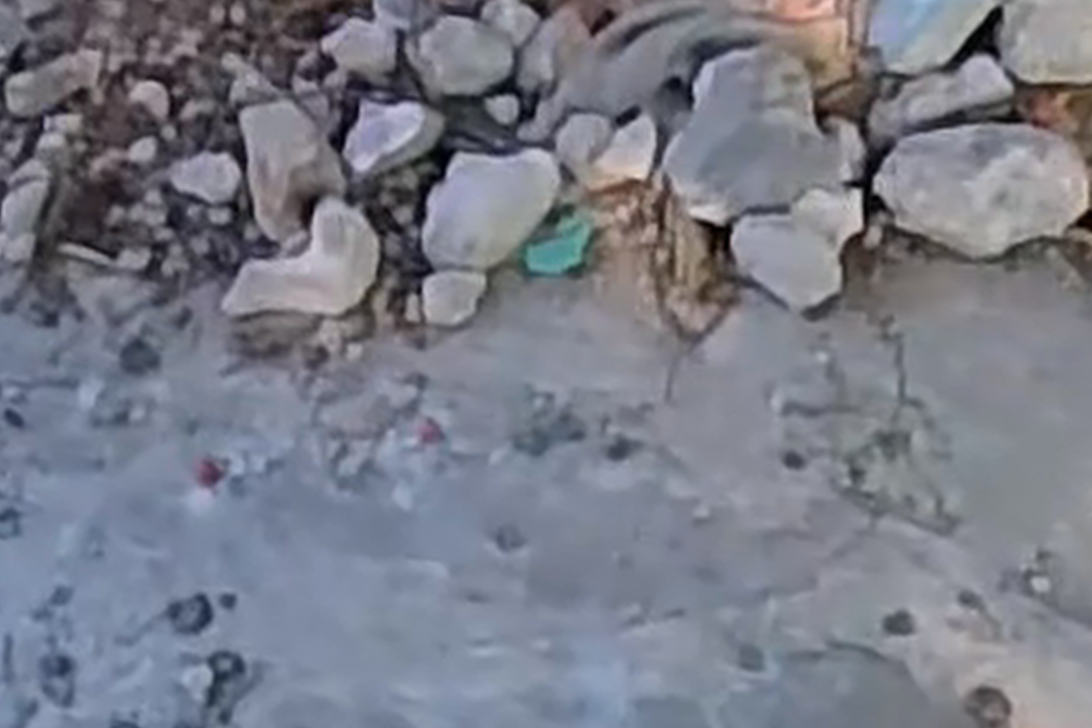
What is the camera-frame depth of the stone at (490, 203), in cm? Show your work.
Opposite edges: (425, 203), (555, 203)
Actual size across the view ≈ 6.8 cm
Size in the image = 555 − 425 = 130 px
Focal length ≈ 2010 px
Depth = focal length × actual size / size in the image = 2010 × 6.8 / 130 = 105.1 cm
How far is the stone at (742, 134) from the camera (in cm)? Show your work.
Opposite edges: (661, 170), (814, 106)
Actual size across the view ≈ 8.8 cm
Size in the image = √((814 − 661)² + (170 − 106)²) = 166 px
Depth = focal length × actual size / size in the image = 2010 × 8.8 / 166 = 106.6 cm
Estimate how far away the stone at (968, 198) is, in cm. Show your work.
Opposite edges: (883, 205), (1087, 169)
Actual size across the view ≈ 10.8 cm
Size in the image = √((1087 − 883)² + (205 − 169)²) = 207 px
Depth = focal length × actual size / size in the image = 2010 × 10.8 / 207 = 104.9 cm
